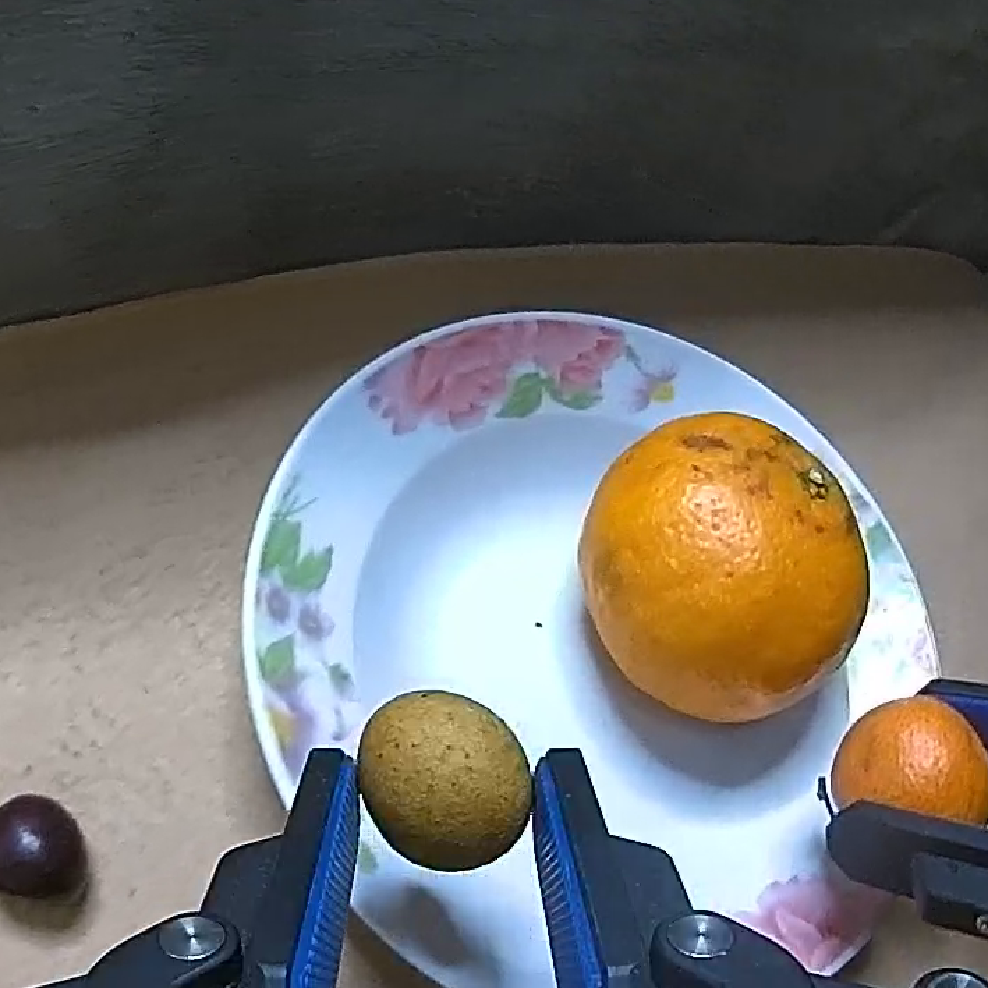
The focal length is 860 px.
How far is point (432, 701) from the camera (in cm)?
12.0
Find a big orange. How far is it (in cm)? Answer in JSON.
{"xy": [722, 566], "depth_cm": 16.8}
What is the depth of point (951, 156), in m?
0.266
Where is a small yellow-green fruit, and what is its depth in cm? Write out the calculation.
Position in the image: (443, 781)
Endpoints: (403, 694), (488, 864)
Size in the image = √((488 - 403)² + (864 - 694)²) = 190 px
Physical size ≈ 2.7 cm
Depth = focal length × physical size / size in the image = 860 × 2.7 / 190 = 12.2 cm
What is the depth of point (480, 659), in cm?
20.1
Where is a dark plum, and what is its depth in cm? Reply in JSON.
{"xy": [28, 845], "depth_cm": 14.7}
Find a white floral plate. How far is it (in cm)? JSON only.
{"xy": [448, 520], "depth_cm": 20.8}
